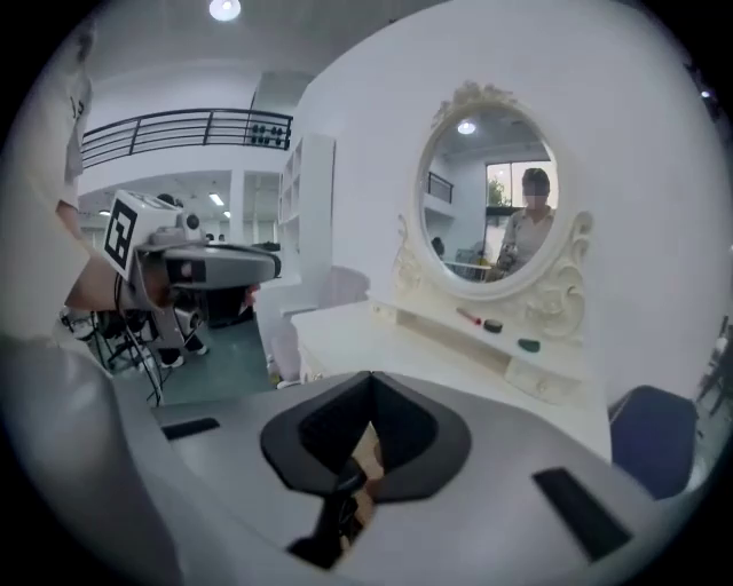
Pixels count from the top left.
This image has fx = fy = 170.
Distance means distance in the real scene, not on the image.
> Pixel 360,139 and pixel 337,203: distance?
Around 45.2cm, point to point.
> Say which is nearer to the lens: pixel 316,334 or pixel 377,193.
Pixel 316,334 is nearer the lens.
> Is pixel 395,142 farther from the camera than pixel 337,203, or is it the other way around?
Pixel 337,203, by depth.
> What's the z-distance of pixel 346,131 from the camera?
Approximately 95.1cm.
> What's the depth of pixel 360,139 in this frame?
Somewhere near 83.5cm.
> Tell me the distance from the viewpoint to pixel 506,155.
Roughly 33.8cm from the viewpoint.
